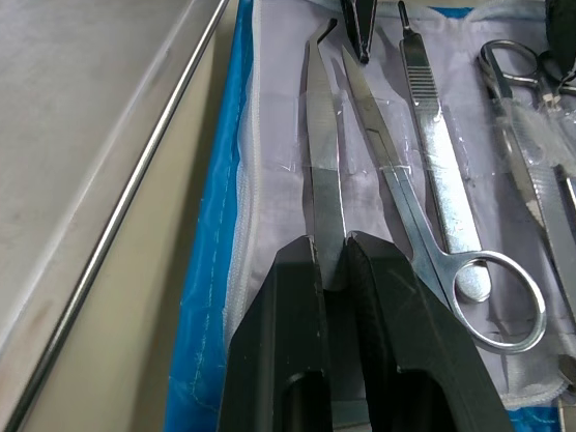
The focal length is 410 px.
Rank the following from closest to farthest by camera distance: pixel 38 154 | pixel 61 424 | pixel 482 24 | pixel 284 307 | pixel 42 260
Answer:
pixel 284 307 < pixel 61 424 < pixel 42 260 < pixel 38 154 < pixel 482 24

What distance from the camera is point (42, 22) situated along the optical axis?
6.76 inches

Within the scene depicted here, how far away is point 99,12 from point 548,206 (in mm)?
186

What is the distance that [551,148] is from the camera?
0.406ft

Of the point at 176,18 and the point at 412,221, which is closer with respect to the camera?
the point at 412,221

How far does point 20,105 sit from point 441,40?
0.527 ft

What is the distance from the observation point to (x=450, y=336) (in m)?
0.063

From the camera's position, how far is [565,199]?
11.3cm

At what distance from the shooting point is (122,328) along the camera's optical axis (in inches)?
4.00

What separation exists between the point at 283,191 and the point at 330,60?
6.2cm

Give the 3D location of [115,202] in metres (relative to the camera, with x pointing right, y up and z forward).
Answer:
(-0.044, 0.003, 0.105)

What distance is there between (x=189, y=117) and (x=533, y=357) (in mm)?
120

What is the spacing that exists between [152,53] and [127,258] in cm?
8.8

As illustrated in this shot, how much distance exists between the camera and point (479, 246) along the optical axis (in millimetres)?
106

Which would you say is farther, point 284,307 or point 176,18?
point 176,18

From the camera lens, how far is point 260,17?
0.153 meters

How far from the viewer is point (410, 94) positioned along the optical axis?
0.456ft

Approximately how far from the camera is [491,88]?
0.142m

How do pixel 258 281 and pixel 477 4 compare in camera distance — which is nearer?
pixel 258 281

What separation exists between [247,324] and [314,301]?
12mm

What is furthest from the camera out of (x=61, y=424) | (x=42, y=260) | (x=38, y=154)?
(x=38, y=154)

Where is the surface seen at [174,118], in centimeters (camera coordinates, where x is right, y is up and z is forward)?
(-3.8, 3.3, 13.8)

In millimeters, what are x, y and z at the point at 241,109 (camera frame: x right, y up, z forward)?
(-14, 33, 126)
